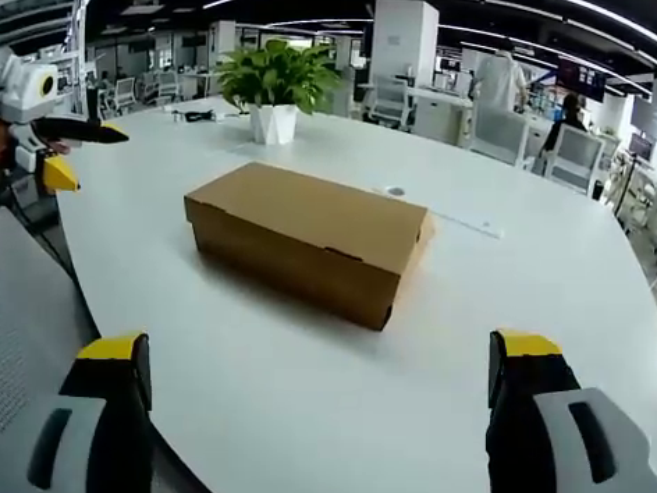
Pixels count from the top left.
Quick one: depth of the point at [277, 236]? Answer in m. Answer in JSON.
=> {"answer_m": 0.319}
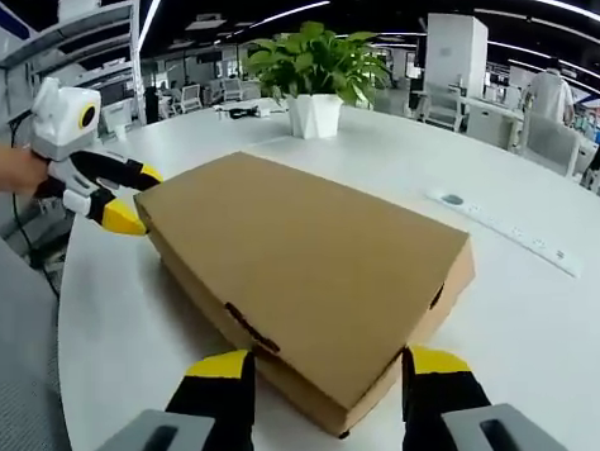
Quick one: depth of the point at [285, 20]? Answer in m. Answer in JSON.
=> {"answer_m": 5.319}
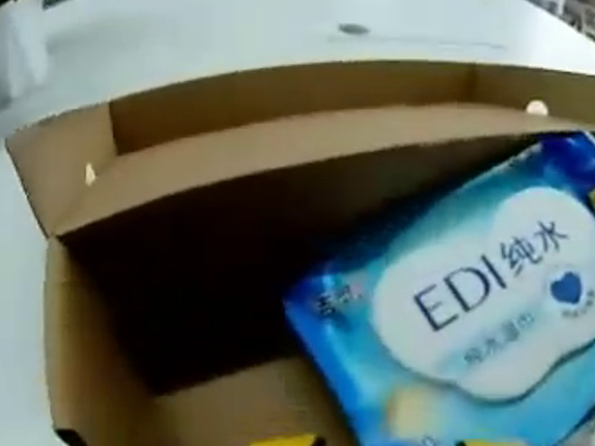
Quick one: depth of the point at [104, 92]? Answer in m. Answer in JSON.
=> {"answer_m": 0.349}
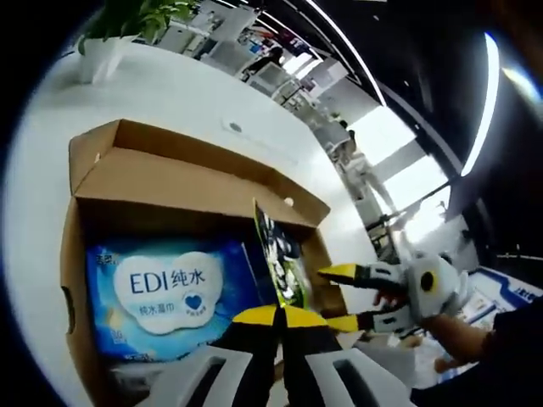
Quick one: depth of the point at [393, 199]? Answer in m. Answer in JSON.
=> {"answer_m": 3.856}
